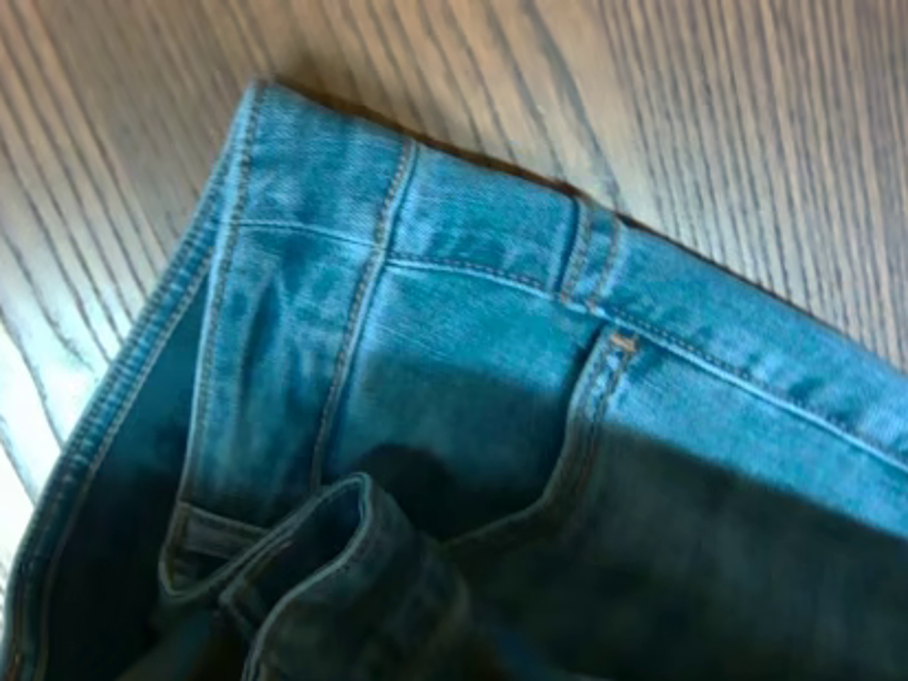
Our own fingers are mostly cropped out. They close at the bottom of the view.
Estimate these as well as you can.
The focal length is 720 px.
1. How far forward must the end effector still travel before its fingertips draw level with the jeans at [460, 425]? Don't use digits.
nine centimetres
2. Work out how far left or right the jeans is from the claw. Don't use digits.
right by three centimetres
